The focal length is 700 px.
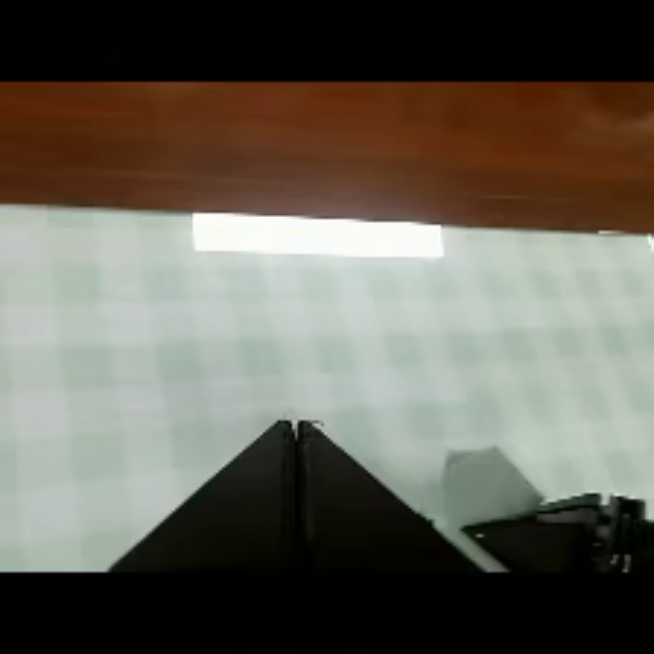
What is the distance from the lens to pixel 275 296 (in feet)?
2.209

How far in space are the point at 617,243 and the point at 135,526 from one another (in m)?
0.728

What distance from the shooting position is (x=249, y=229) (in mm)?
696

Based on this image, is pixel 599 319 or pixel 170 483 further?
pixel 599 319

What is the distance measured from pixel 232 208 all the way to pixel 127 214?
0.106 meters

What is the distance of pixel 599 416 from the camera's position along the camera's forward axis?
30.59 inches

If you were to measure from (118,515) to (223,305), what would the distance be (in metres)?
0.212

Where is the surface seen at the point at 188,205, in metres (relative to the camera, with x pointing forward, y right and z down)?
(0.679, -0.113, -0.128)

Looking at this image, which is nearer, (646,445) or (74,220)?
(74,220)

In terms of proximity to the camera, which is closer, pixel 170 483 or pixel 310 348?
pixel 170 483

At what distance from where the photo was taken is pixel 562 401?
30.07 inches

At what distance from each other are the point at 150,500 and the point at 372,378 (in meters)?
0.244

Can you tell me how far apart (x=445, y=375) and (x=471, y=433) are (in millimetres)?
64

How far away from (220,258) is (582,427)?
16.85 inches

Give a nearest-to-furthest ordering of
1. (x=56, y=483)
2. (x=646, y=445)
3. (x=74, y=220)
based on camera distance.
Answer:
(x=56, y=483) < (x=74, y=220) < (x=646, y=445)

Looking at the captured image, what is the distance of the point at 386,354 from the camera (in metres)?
0.696

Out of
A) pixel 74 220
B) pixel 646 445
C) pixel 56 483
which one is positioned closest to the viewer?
pixel 56 483

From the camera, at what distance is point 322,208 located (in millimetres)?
742

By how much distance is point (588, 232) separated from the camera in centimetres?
92.6

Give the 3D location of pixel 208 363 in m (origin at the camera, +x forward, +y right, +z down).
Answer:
(0.613, -0.084, 0.022)

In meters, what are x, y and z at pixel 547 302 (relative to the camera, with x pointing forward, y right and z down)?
(0.826, 0.286, -0.042)

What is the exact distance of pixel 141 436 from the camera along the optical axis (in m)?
0.562

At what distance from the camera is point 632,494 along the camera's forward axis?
0.744m
